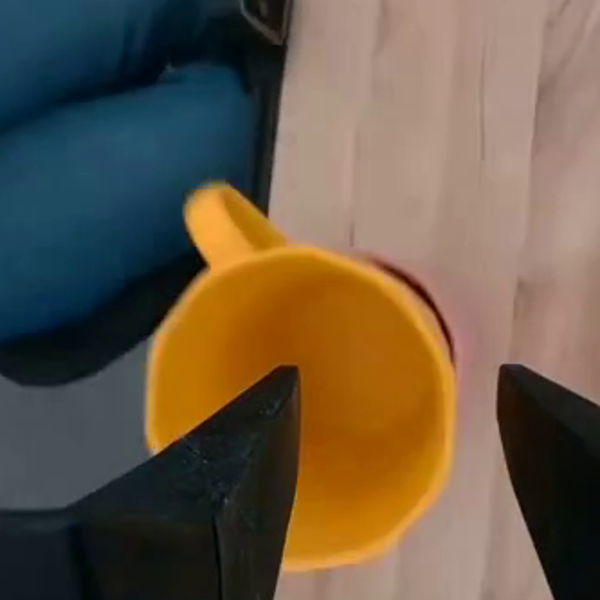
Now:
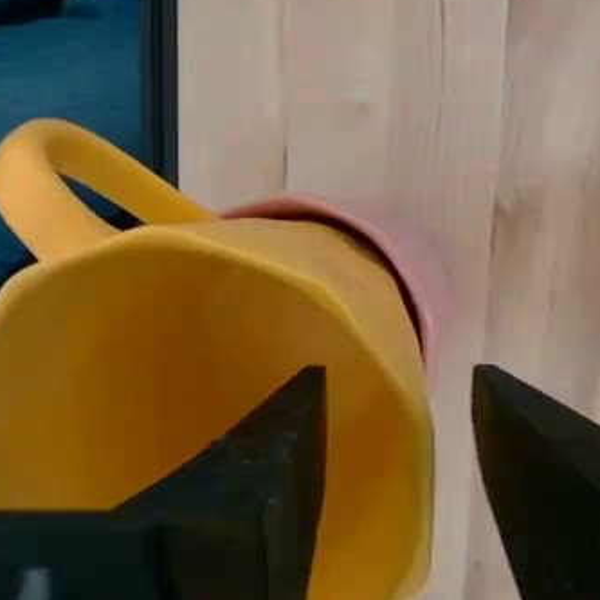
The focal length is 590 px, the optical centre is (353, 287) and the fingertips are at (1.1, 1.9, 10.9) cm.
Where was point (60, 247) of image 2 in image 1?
[228, 258]
